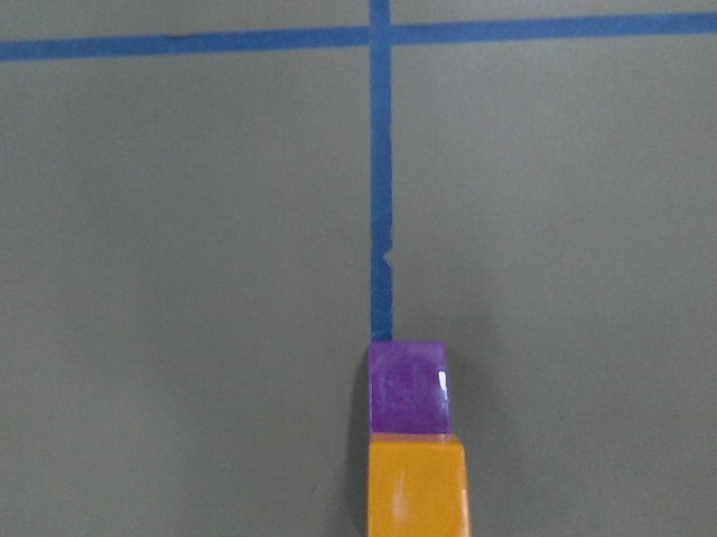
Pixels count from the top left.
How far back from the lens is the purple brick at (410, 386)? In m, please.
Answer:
0.193
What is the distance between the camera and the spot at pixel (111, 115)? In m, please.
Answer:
0.246
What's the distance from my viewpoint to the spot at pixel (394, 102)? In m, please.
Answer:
0.239
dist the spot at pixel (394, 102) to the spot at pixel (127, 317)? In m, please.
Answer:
0.157
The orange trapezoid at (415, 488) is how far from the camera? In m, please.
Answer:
0.159
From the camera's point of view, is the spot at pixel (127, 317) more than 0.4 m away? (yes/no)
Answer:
no
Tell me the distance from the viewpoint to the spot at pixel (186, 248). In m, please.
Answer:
0.237
